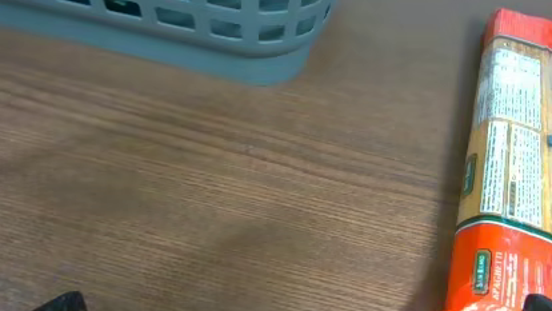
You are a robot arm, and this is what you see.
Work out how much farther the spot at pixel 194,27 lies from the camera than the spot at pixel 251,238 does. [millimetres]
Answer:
About 40 millimetres
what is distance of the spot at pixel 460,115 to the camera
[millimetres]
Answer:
About 313 millimetres
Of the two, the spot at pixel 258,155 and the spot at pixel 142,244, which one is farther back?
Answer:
The spot at pixel 258,155
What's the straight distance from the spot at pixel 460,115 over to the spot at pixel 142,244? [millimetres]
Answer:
About 235 millimetres
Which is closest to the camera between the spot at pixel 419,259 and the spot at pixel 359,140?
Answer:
The spot at pixel 419,259
